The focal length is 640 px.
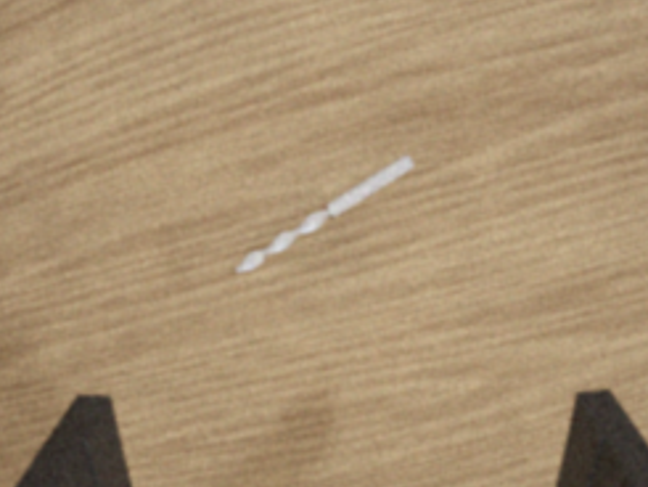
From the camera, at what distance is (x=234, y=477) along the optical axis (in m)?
0.24

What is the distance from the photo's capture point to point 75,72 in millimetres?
187

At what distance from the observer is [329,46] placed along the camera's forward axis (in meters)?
0.18

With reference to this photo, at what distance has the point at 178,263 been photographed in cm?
21.0

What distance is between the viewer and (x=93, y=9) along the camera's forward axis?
18.0cm

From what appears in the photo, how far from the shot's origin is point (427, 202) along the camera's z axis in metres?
0.20

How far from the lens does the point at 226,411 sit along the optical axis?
232 mm
